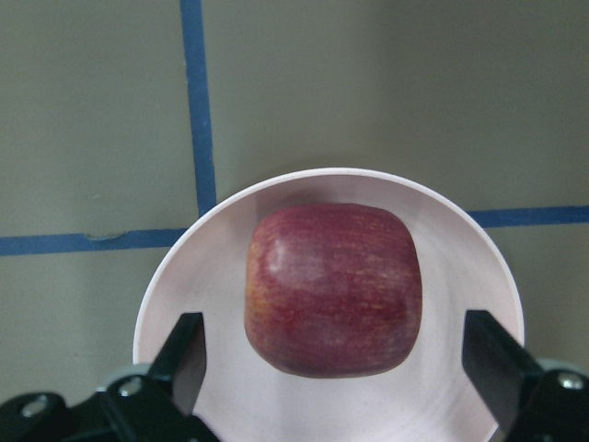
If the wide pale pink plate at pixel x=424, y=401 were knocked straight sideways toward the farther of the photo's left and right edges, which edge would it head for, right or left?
left
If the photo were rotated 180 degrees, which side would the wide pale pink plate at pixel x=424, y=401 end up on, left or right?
left
